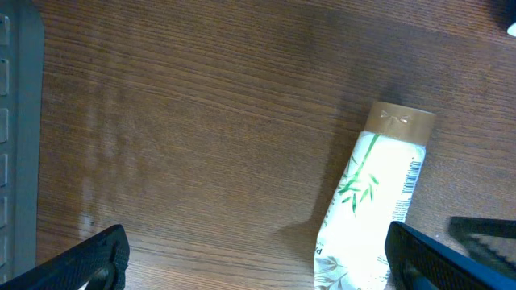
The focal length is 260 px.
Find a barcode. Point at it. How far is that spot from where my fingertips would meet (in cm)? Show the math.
Where the fingertips would meet: pixel (256, 238), depth ~ 9.5 cm
Barcode: pixel (411, 178), depth ~ 20.1 cm
Ahead = object depth - fingertip depth = 20.1 - 9.5 = 10.6 cm
Right of the fingertips ~ 11.9 cm
Down from the fingertips ~ -0.8 cm
Straight-line distance = sqrt(ahead**2 + right**2 + down**2) = sqrt(10.6**2 + 11.9**2 + (-0.8)**2) = 16.0 cm
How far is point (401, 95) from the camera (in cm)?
23.8
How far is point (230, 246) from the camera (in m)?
0.27
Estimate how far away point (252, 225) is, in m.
0.26
